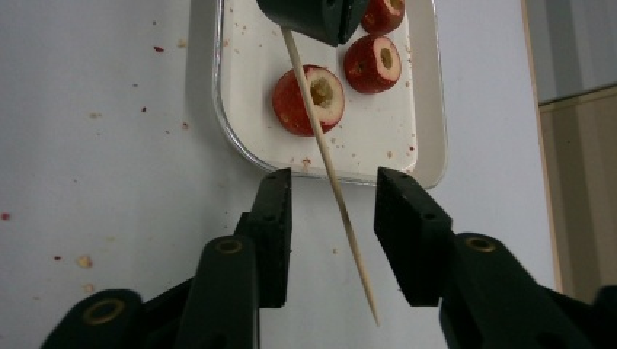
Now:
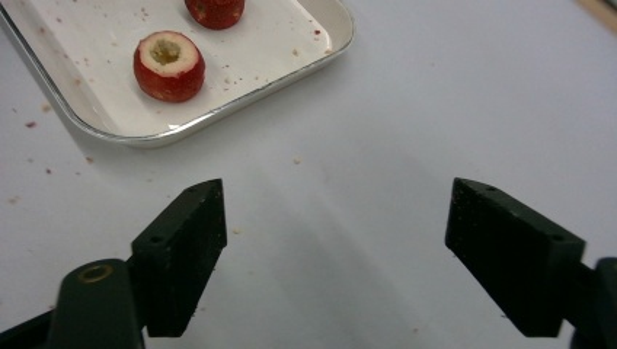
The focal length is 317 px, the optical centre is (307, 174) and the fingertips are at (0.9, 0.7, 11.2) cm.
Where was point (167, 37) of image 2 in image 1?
[330, 80]
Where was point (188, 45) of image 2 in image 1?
[340, 101]
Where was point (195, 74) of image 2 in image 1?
[326, 129]
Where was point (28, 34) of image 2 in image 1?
out of view
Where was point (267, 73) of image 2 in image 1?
[362, 156]
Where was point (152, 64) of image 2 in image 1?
[307, 97]
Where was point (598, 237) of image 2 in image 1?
out of view
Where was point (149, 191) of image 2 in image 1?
[215, 197]
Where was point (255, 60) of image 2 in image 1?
[361, 138]
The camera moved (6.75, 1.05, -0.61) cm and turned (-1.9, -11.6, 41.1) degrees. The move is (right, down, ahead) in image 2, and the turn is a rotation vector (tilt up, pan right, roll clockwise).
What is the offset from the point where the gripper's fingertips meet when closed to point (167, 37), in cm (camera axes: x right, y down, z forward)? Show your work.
In image 1: (330, 80)
Lens distortion: small
With the camera's turn undone = (330, 80) rotated by (1.9, 11.6, -41.1) degrees = (317, 54)
Shift in x = 317 − 167 = 150 px
Pixels from centre = 317 − 307 = 10 px
Depth = (focal length × move right − pixels from centre × move ahead) ÷ shift = (317 × 6.75 − 10 × (-0.61)) ÷ 150 = (2139.75 − (-6.1)) ÷ 150 = 2145.85 ÷ 150 = 14.3 cm
Right of the camera = (x − centre x) × depth ÷ focal length = (167 − 307) × 14.3 ÷ 317 = -6.3 cm
Down from the camera = (y − centre y) × depth ÷ focal length = (37 − 174) × 14.3 ÷ 317 = -6.2 cm
Offset = (right, down, depth) − fingertips = (-6.3, -6.2, 14.3) − (0.9, 0.7, 11.2) = (-7.2, -6.9, 3.1) cm
Would closing now pinch that exact spot? no
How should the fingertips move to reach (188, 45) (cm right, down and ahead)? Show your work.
In image 1: (340, 101)
Lens distortion: small
With the camera's turn undone = (340, 101) rotated by (1.9, 11.6, -41.1) degrees = (339, 62)
Shift in x = 339 − 188 = 151 px
Pixels from centre = 339 − 307 = 32 px
Depth = (focal length × move right − pixels from centre × move ahead) ÷ shift = (317 × 6.75 − 32 × (-0.61)) ÷ 151 = (2139.75 − (-19.52)) ÷ 151 = 2159.27 ÷ 151 = 14.3 cm
Right of the camera = (x − centre x) × depth ÷ focal length = (188 − 307) × 14.3 ÷ 317 = -5.4 cm
Down from the camera = (y − centre y) × depth ÷ focal length = (45 − 174) × 14.3 ÷ 317 = -5.8 cm
Offset = (right, down, depth) − fingertips = (-5.4, -5.8, 14.3) − (0.9, 0.7, 11.2) = (-6.3, -6.5, 3.1) cm
Would closing now pinch that exact spot? no
